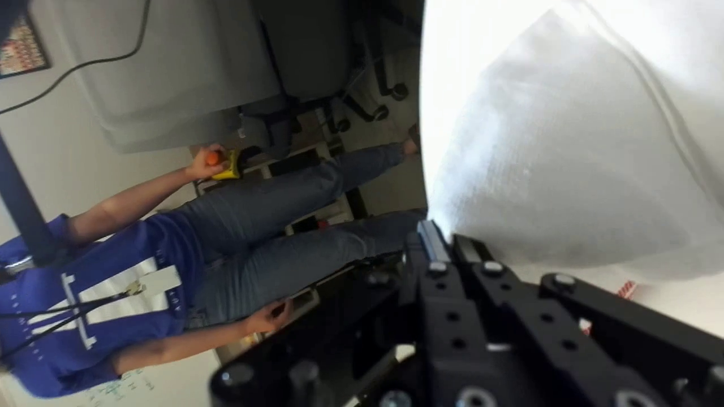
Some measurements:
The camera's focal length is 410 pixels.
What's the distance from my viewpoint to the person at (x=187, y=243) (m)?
About 1.127 m.

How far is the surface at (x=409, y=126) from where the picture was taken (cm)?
About 181.5 cm.

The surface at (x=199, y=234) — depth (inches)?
About 46.6 in.

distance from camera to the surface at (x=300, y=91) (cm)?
About 142.9 cm.

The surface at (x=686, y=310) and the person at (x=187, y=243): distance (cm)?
About 111.3 cm.

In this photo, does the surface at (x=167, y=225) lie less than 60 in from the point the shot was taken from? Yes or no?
Yes.

